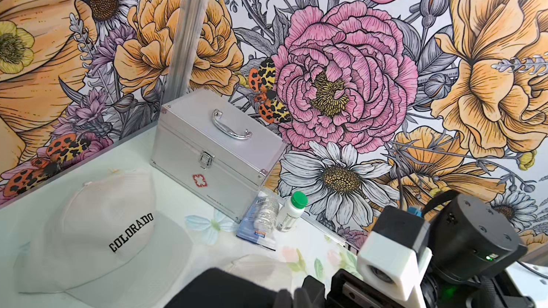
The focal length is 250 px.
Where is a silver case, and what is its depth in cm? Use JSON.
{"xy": [189, 140], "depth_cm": 52.3}
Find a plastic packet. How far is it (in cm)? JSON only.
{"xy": [256, 228], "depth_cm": 58.9}
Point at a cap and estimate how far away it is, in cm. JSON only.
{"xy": [99, 254], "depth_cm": 40.0}
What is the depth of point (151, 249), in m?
0.453
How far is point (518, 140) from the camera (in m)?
0.532
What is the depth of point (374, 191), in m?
0.691
